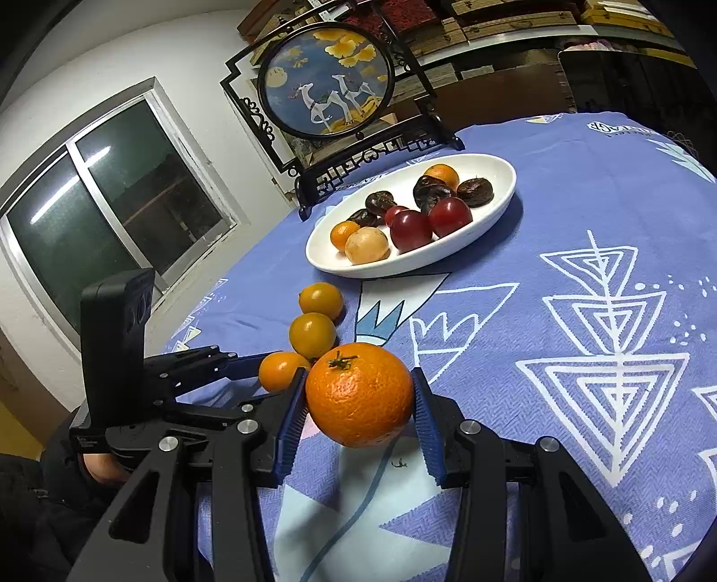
- Guess how far the white oval plate near (403, 268) is from the lens. Use m. Format: JSON
- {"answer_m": 0.218}
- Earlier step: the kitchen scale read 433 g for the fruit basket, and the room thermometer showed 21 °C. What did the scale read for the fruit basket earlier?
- The scale read 433 g for the fruit basket.
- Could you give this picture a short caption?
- A gripper holds an orange citrus fruit above a blue patterned cloth, with a plate of fruit behind it.
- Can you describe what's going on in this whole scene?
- A black gripper is holding an orange citrus fruit over a table covered in a blue cloth with white geometric designs. Smaller orange and yellowish fruits sit nearby, and a white plate holds red, orange and dark wrinkled fruits. Behind them are an ornate round picture on a dark stand, a sliding window and some stacked items on a shelf.
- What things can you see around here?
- I can see a gripper holding an orange fruit, more small fruits on a patterned blue cloth, a white plate of fruit, a decorative framed picture on a stand, and a window.
